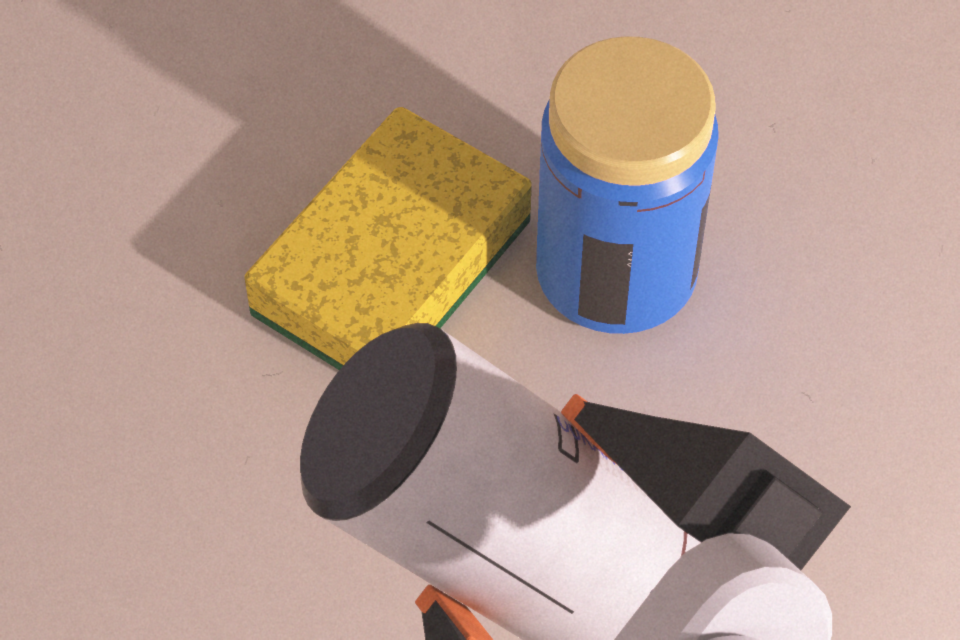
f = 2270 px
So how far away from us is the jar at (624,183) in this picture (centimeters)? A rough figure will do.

86

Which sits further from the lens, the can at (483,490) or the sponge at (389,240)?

sponge

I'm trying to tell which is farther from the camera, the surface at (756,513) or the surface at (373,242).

surface at (373,242)

